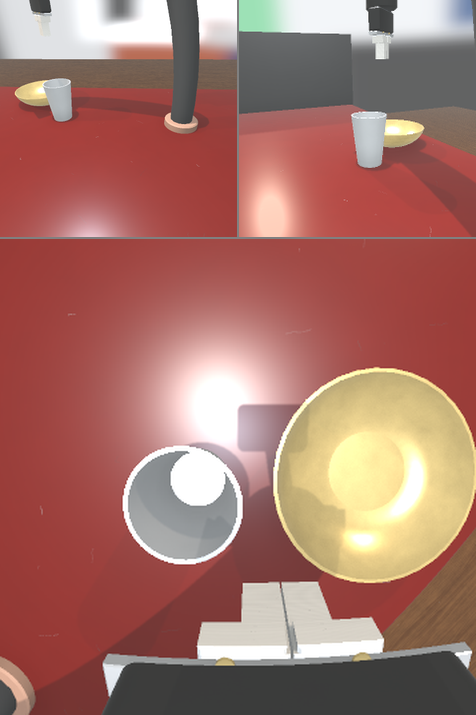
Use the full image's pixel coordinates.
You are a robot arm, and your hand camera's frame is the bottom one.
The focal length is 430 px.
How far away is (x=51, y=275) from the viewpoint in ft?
1.138

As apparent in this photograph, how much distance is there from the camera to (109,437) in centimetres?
37.1

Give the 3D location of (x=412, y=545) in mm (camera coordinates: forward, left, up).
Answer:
(360, -157, -62)

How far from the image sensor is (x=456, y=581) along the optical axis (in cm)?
134.7

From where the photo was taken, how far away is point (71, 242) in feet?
1.122

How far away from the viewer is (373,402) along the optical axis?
353 millimetres

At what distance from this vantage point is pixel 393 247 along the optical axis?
34.2 centimetres

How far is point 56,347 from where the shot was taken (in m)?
0.358

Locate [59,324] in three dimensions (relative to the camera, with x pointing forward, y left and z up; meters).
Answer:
(0.355, 0.167, 0.139)

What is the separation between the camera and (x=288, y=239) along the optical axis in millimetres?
343

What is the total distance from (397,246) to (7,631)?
0.564 meters
